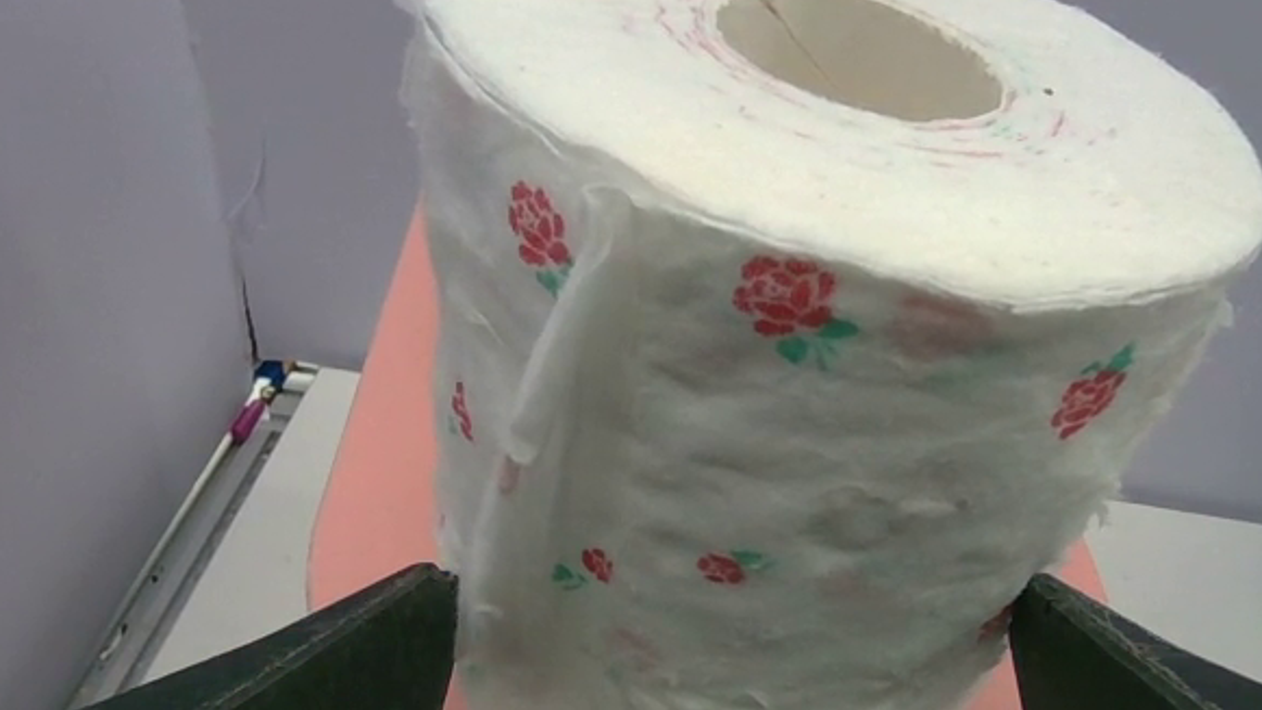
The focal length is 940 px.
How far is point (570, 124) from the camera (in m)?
0.088
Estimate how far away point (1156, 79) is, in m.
0.134
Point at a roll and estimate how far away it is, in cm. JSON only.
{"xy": [852, 220], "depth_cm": 8.7}
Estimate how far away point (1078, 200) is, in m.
0.100
